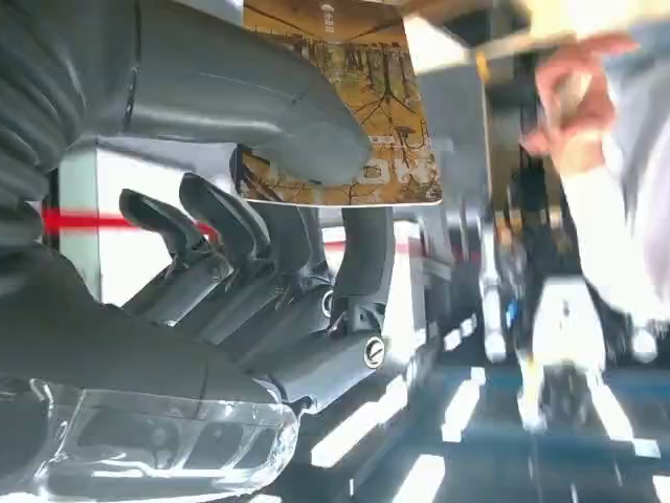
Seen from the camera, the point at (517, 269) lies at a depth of 6ft.
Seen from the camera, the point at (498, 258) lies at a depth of 6ft.
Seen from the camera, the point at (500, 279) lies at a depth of 6ft.
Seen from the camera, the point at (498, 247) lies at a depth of 6ft.
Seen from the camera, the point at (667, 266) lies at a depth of 2ft.
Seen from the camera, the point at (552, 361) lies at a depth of 6ft.
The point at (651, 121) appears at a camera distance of 2ft.
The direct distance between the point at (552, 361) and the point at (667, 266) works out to 4ft.
